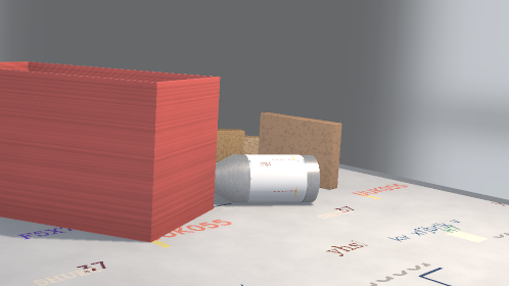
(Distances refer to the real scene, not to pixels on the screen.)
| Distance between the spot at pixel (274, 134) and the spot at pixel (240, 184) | 186 mm |
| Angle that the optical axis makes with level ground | 9° |
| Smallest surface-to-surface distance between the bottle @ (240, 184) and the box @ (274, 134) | 56 mm |
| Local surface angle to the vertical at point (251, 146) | 0° |
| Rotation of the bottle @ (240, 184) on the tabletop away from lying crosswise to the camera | 15° |
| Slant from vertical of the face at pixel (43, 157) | 0° |
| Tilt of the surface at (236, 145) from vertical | 0° |
